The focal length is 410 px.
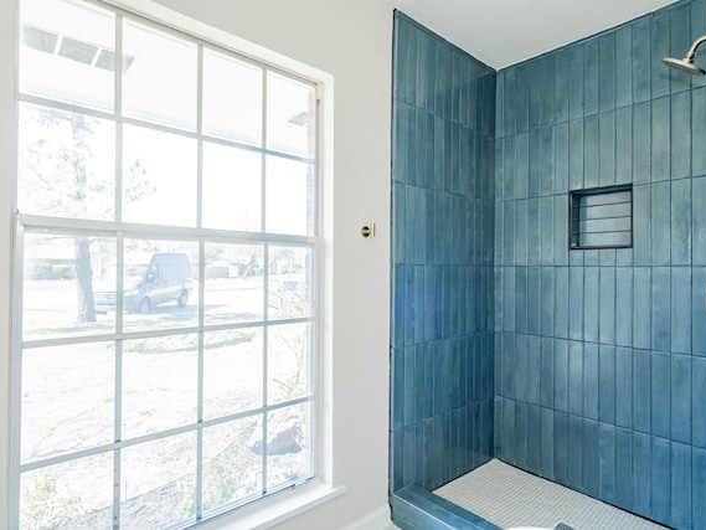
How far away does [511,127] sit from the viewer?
2556 millimetres

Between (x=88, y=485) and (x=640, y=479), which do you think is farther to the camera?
(x=640, y=479)

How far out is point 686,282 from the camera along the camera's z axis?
189cm

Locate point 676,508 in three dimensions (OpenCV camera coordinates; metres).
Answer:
(1.51, 1.14, 1.90)

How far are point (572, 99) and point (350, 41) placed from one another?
133cm

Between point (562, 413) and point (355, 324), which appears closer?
point (355, 324)

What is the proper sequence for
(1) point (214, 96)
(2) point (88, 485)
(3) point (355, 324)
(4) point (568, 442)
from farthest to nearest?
(4) point (568, 442) > (3) point (355, 324) > (1) point (214, 96) > (2) point (88, 485)

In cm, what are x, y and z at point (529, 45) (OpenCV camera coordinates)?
(101, -126, 234)

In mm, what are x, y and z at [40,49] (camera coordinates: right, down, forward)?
(-912, -629, 1197)

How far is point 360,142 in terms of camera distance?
1.89m

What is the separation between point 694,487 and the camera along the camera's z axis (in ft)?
6.08

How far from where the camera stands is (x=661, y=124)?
78.1 inches

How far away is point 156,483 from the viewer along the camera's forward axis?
4.56ft

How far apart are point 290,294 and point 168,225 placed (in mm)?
571

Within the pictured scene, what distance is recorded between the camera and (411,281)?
2.11m

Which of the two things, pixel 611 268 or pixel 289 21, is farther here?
pixel 611 268

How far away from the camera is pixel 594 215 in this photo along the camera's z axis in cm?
227

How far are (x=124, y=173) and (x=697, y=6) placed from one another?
2.55m

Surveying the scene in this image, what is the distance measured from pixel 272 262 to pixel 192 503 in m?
0.92

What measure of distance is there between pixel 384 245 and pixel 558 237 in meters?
1.08

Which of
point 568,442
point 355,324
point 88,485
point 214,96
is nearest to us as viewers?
point 88,485

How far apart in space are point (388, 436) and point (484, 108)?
6.57ft

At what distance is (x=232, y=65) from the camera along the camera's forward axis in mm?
1584
